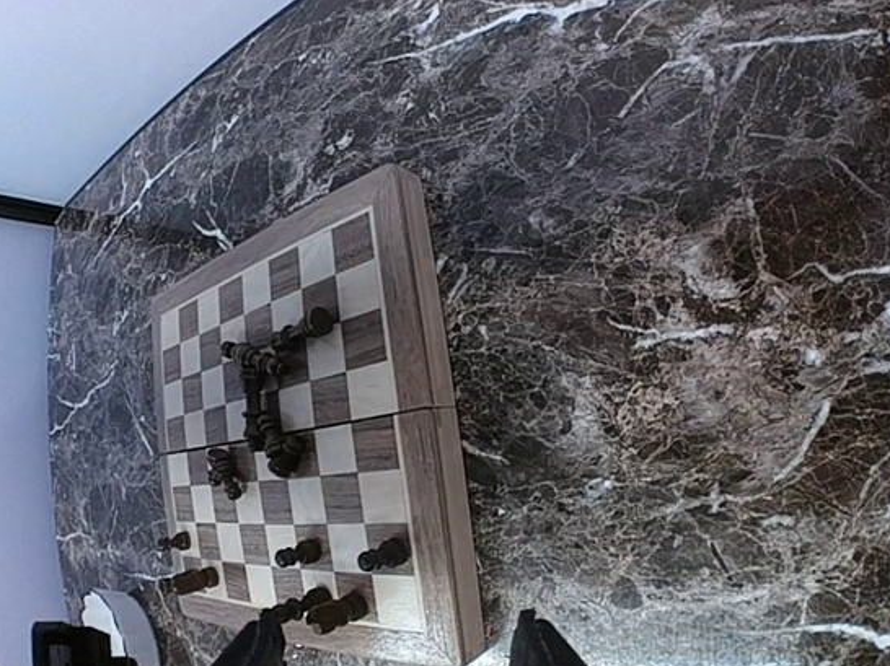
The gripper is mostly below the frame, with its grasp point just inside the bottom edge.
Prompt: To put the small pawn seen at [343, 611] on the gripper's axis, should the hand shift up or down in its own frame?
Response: down

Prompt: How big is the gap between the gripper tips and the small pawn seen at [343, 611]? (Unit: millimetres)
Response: 217 mm

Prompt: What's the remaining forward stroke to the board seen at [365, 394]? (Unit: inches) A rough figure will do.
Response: 8 in

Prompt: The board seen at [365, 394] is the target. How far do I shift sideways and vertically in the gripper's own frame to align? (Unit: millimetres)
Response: 18 mm to the left and 62 mm down

